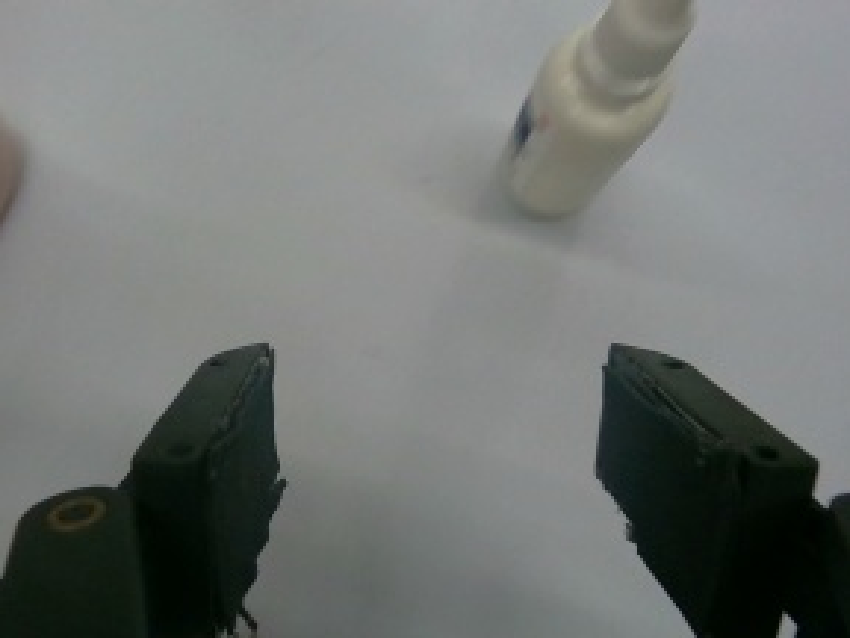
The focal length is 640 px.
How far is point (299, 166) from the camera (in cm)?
19.3
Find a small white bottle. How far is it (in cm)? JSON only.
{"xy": [585, 116], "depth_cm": 14.0}
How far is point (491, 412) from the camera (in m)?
0.184
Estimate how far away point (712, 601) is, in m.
0.072
